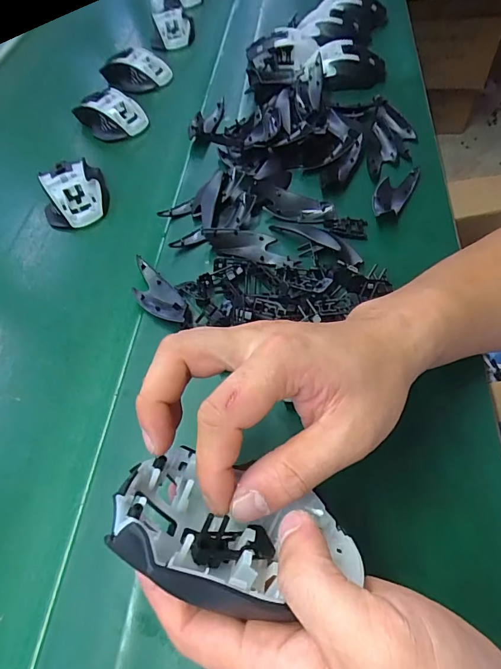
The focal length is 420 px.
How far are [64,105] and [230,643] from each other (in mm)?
1297

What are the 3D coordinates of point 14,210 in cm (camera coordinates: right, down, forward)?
(-72.9, -38.3, 128.8)

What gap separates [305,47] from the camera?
0.572 meters

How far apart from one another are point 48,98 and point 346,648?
133.7 centimetres

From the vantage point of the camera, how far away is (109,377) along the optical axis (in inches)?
14.47

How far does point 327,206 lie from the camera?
16.99 inches

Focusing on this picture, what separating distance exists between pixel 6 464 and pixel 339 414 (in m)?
0.273

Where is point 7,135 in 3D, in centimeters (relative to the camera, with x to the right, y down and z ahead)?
(-68.0, -55.6, 116.6)

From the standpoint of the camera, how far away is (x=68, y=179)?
1.521 feet

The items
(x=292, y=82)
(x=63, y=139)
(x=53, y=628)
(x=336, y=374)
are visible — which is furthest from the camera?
(x=63, y=139)

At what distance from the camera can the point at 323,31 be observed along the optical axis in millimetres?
586

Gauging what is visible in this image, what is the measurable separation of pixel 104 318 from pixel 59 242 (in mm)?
125

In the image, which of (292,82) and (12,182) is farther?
(12,182)

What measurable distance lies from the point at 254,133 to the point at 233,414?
40.2 cm

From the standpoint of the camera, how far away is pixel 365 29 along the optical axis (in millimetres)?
624

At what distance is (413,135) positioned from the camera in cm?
49.3

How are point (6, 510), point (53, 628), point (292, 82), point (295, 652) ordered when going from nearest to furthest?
point (295, 652) < point (53, 628) < point (6, 510) < point (292, 82)

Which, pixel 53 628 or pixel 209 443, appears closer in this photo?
pixel 209 443

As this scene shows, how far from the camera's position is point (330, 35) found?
0.580 metres

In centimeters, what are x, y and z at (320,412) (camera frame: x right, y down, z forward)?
(3.5, 3.9, 21.0)

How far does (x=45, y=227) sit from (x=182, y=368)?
1.191 ft

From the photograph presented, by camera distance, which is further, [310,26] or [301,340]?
[310,26]

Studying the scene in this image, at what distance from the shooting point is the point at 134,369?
0.359 meters
